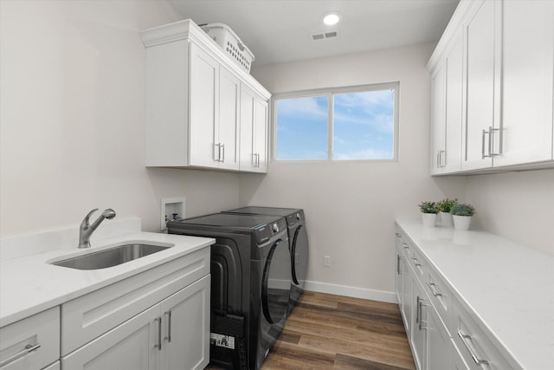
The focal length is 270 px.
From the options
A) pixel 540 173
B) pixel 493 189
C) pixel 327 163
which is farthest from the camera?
pixel 327 163

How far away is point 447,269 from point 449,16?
223cm

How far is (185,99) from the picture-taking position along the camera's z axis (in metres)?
1.84

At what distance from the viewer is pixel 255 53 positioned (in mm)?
3000

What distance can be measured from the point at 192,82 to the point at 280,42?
1.32 m

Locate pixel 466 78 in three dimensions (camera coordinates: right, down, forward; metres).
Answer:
(1.21, -0.68, 1.76)

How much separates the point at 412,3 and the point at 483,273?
2.07 m

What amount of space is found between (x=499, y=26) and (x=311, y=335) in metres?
2.31

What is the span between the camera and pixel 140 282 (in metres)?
1.18

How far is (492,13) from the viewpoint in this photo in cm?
142

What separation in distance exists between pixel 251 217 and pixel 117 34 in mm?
1601

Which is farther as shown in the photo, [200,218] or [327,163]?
[327,163]

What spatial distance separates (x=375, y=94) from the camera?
3.01 metres

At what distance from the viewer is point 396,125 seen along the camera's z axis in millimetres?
2926

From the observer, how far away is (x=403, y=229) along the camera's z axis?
86.4 inches

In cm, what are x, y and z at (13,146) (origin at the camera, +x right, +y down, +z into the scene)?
(-121, -17, 126)

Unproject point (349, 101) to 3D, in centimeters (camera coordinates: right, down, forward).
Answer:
(82, -94, 310)

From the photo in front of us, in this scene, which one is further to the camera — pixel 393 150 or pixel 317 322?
pixel 393 150

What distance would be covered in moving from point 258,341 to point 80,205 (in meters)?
1.32

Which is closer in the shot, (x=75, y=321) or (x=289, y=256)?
(x=75, y=321)

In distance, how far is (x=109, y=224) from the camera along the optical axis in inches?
66.8

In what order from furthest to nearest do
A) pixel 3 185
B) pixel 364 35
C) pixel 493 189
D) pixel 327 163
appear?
1. pixel 327 163
2. pixel 364 35
3. pixel 493 189
4. pixel 3 185

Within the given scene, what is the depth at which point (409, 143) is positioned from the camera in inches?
110
